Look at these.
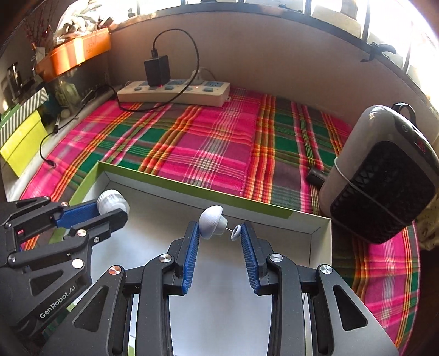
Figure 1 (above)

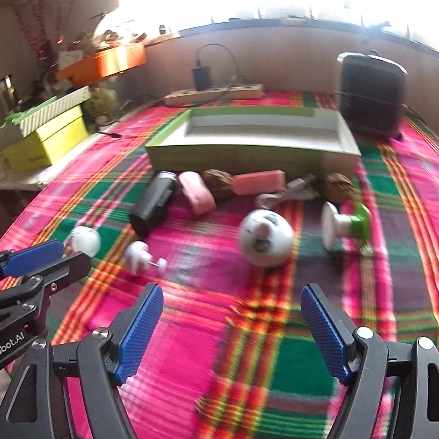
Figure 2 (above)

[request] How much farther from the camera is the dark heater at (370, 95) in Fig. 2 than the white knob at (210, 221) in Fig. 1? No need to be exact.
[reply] 14 centimetres.
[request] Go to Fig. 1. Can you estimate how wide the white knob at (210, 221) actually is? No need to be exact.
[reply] Approximately 2 centimetres.
